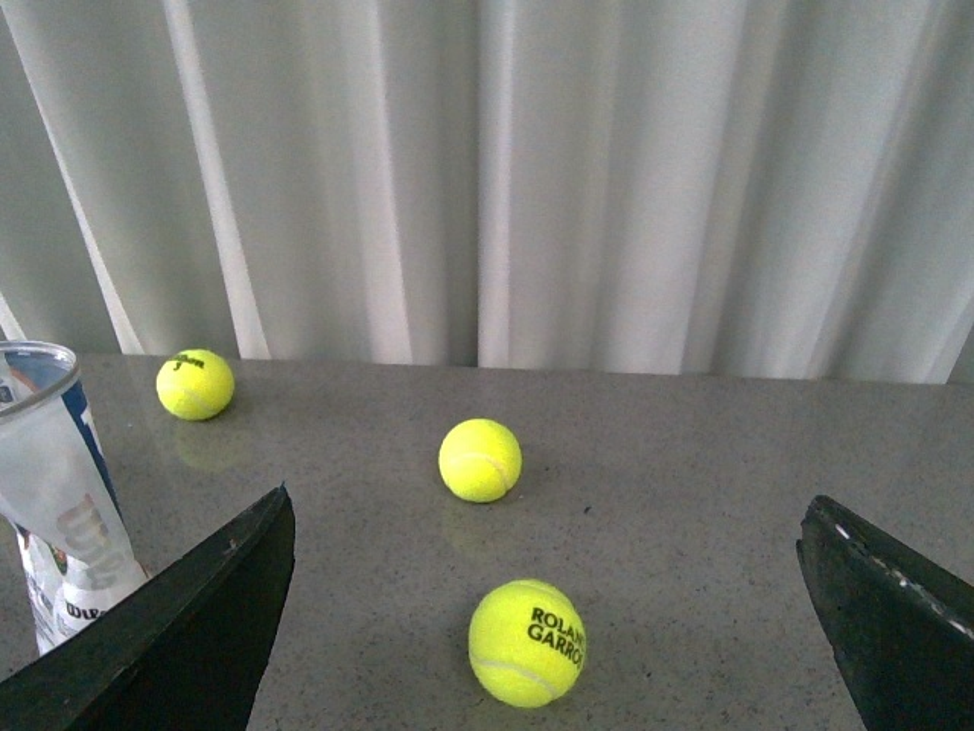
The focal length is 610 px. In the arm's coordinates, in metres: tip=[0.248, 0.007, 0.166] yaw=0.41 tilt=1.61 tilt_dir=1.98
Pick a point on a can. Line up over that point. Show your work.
Can: pixel (61, 504)
Going straight down, the gripper lands: below the picture
Error right in the picture: about -0.191 m
Error up in the picture: about 0.119 m
Picture right, in the arm's axes = (cos(yaw), sin(yaw)) = (cos(0.41), sin(0.41)) = (0.917, 0.399)
Picture up, in the arm's axes = (-sin(yaw), cos(yaw)) = (-0.399, 0.917)
Move = error right * picture right + error up * picture up = -0.191 * (0.917, 0.399) + 0.119 * (-0.399, 0.917) = (-0.223, 0.033) m
Target = tip + move = (0.248, 0.007) + (-0.223, 0.033) = (0.025, 0.040) m
Length of the move = sqrt((-0.223)^2 + 0.033^2) = 0.225 m
Lined up before the move (within 0.02 m)? 0.225 >= 0.02, so no
